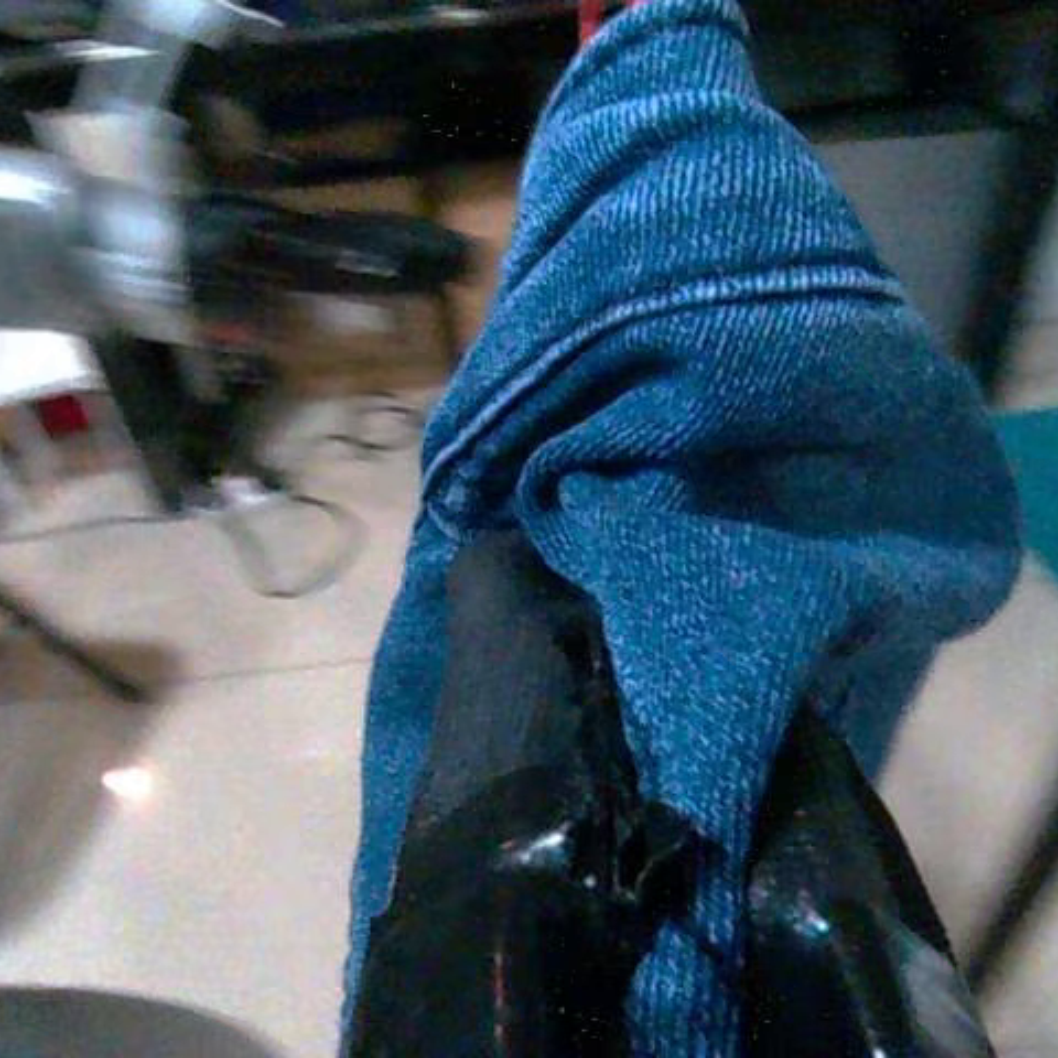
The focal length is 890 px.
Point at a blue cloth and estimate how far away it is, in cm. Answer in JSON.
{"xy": [702, 395], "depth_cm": 7.7}
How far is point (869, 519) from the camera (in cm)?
8.8
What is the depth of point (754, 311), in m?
0.078
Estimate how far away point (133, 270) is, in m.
0.311
